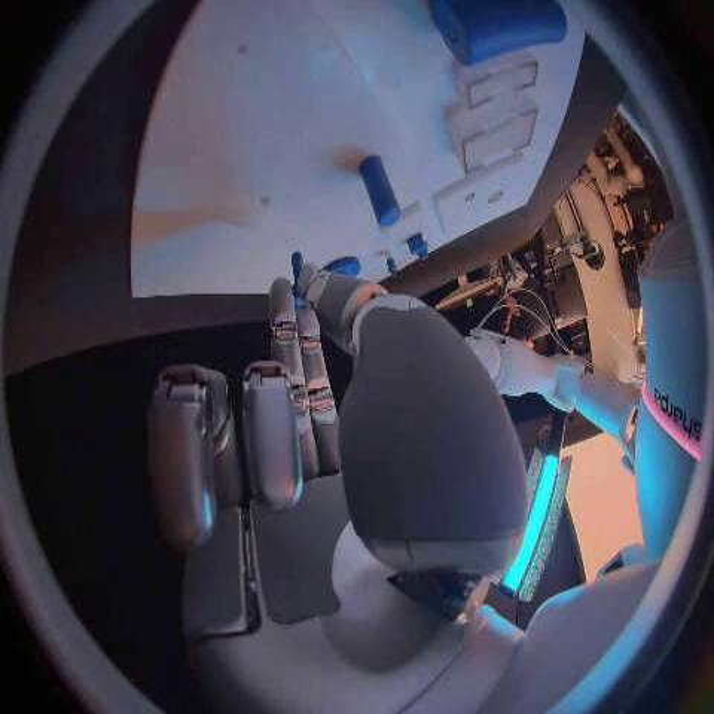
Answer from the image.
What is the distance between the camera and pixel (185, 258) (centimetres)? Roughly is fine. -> ~13 cm
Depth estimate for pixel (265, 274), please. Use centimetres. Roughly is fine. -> ~22 cm
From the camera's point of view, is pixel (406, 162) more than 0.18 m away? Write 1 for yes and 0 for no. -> 0
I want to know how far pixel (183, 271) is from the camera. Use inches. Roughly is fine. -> ~6 in
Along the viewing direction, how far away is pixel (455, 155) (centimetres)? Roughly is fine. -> ~12 cm
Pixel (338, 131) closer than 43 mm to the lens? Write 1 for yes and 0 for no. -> 0
